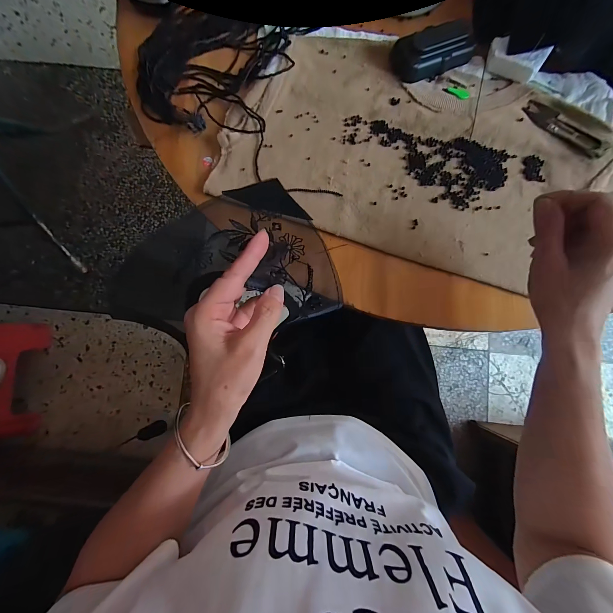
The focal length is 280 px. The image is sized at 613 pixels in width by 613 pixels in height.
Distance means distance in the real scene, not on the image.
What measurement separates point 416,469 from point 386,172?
0.37 metres

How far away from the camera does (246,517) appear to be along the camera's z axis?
0.22 meters

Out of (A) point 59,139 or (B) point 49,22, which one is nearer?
(A) point 59,139

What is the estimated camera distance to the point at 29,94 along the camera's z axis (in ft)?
3.64

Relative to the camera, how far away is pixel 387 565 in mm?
193

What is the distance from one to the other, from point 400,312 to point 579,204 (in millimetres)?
174

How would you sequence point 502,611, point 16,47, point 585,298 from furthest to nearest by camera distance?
1. point 16,47
2. point 585,298
3. point 502,611

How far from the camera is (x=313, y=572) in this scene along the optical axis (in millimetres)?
179

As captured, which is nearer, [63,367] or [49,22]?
[63,367]

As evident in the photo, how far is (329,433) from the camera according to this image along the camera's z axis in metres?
0.34

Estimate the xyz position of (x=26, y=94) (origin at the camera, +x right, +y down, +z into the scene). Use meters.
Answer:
(-1.108, -0.837, 1.109)

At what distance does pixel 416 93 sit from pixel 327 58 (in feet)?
0.40

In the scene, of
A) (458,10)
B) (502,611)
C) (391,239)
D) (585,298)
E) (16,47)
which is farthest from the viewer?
(16,47)

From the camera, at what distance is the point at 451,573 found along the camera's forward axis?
193 mm

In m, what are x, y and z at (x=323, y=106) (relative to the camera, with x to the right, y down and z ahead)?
(0.021, -0.252, 0.353)

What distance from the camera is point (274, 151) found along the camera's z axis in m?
0.35

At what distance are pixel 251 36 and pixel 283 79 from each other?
0.10 meters

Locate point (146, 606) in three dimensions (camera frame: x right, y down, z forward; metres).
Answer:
(-0.096, 0.181, 0.169)

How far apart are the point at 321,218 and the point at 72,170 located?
1.27 meters

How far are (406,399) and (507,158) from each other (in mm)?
333

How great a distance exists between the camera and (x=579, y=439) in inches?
9.43

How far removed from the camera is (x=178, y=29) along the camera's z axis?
1.251 feet

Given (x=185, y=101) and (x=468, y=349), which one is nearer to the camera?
(x=185, y=101)
